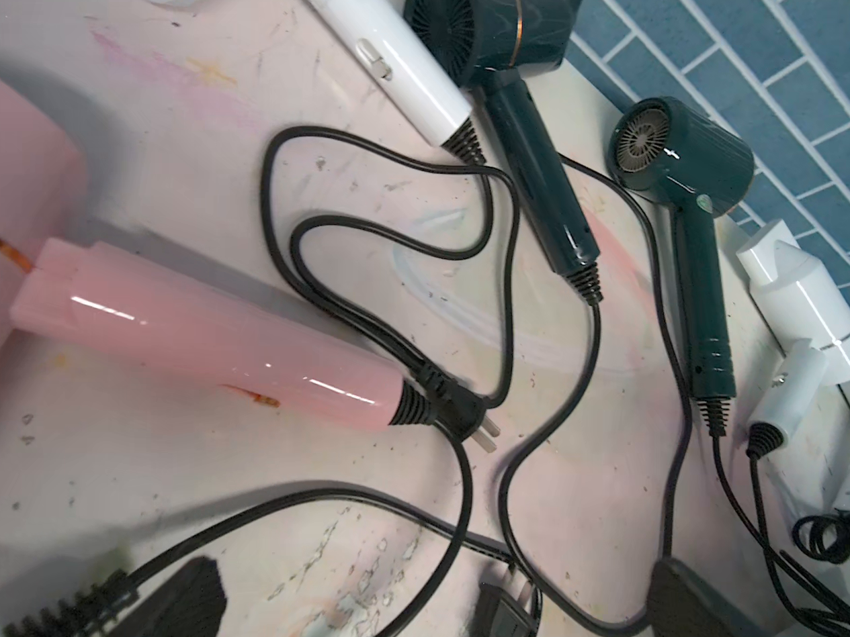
Please say whether the pink dryer seen at [197, 333] lies to the right of the robot's hand. (Y/N) Answer: N
Depth of the pink dryer seen at [197, 333] from the viewer, in millimetres? Answer in a sentence. Answer: In this image, the depth of the pink dryer seen at [197, 333] is roughly 155 mm.
Determine the vertical component, in the gripper camera image, of the pink dryer seen at [197, 333]'s offset from the gripper's pointing line. Answer in millimetres. Answer in a sentence. Answer: In the wrist view, the vertical jog that puts the tool tip in line with the pink dryer seen at [197, 333] is 10 mm up.
